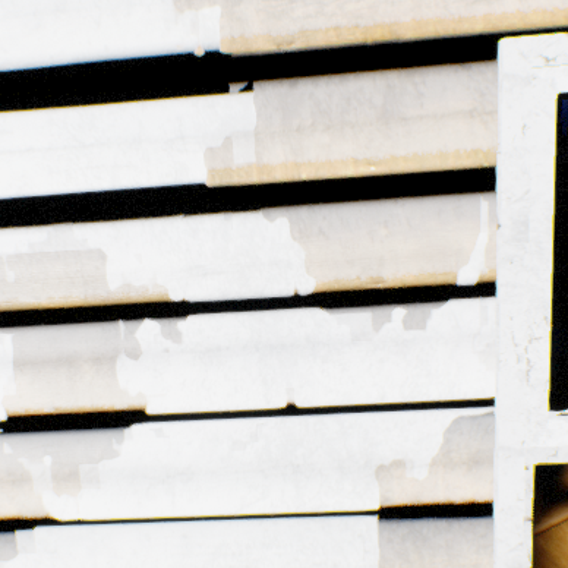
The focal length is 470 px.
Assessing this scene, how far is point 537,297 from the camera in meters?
1.00

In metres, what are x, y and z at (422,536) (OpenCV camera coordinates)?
(0.30, 0.55, 1.01)

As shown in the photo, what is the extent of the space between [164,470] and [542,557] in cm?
103

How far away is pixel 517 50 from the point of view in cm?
97

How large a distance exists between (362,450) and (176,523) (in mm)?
438

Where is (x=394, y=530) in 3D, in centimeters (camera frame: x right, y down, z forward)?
(24, 54, 100)

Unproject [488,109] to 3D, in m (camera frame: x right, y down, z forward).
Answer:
(0.38, -0.33, 0.98)

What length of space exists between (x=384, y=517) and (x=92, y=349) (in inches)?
28.5

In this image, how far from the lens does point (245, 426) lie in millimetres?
972

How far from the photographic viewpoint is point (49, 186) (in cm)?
93

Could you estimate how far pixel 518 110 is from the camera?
97 centimetres

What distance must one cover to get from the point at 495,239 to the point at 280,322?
45 cm

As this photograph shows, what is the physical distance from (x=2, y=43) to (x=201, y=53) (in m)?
0.39

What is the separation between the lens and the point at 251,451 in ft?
3.20

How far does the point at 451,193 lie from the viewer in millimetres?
984

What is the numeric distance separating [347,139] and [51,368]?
0.77 m

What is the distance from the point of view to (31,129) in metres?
0.92

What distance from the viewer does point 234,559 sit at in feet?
3.22
